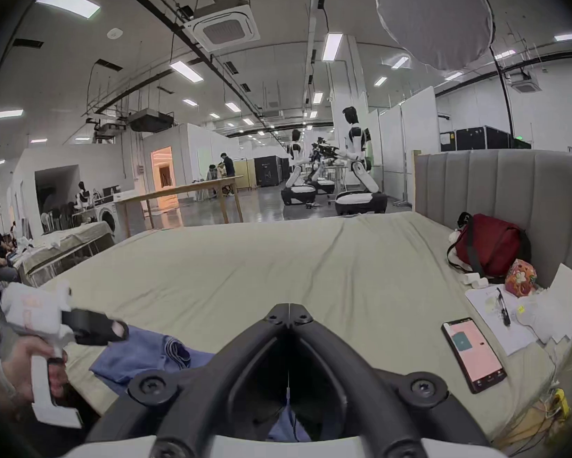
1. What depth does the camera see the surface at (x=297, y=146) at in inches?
About 144.9 inches.
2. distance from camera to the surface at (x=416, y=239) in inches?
About 26.1 inches.
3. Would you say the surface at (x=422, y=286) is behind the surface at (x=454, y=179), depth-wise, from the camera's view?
No.
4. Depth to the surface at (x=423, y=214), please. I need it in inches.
About 36.8 inches.
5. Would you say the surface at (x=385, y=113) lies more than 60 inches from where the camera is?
Yes.
